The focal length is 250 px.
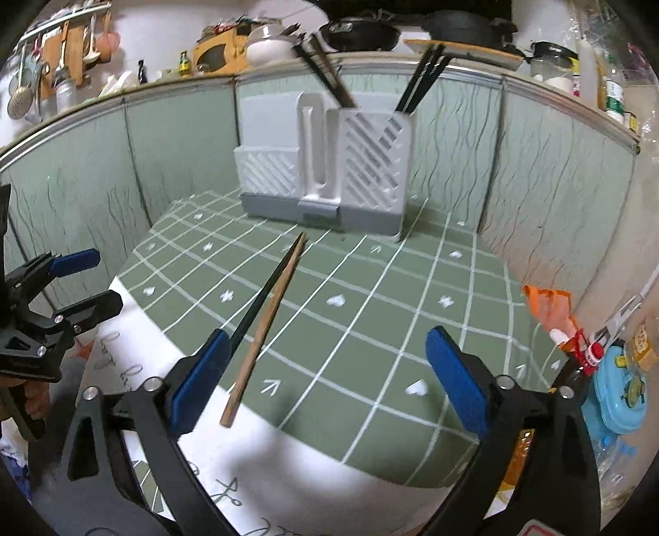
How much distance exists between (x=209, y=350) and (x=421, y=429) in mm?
142

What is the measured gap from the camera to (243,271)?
0.886ft

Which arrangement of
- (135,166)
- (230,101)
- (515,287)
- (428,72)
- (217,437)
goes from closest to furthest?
(217,437), (428,72), (515,287), (135,166), (230,101)

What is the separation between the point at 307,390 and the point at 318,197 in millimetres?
238

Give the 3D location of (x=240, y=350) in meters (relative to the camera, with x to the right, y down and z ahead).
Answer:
(-0.071, 0.071, 0.192)

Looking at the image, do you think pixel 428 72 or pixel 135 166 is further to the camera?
pixel 135 166

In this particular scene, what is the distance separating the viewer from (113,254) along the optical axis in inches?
23.13

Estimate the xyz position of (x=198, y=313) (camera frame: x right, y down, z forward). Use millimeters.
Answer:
(-124, 48, 221)

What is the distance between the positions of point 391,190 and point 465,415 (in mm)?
255

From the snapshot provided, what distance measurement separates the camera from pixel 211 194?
1.500 ft

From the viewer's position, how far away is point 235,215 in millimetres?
384

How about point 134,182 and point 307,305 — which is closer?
point 307,305

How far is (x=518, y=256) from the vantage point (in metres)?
0.552

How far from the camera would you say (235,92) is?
2.518ft

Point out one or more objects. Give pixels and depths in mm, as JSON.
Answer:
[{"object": "white utensil holder", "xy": [329, 164], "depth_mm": 291}, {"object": "black chopstick", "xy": [263, 298], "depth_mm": 238}, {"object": "cloth", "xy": [370, 288], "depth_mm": 248}, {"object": "wooden chopstick", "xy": [268, 325], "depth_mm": 210}]

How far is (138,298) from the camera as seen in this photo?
0.764ft

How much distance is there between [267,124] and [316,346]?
0.282 m

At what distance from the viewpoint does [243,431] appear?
0.138m
